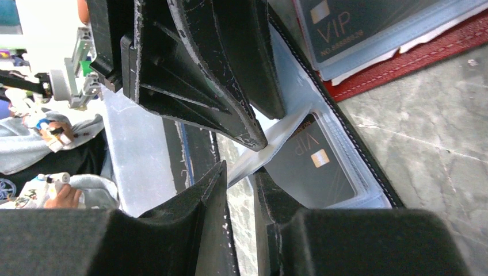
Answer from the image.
<question>Would lining up on the dark VIP card seen at (304, 169) mean heading right?</question>
<answer>yes</answer>
<question>Does the TCP fall short of the dark VIP card seen at (304, 169) after 0.93 inches along its heading?</question>
<answer>no</answer>
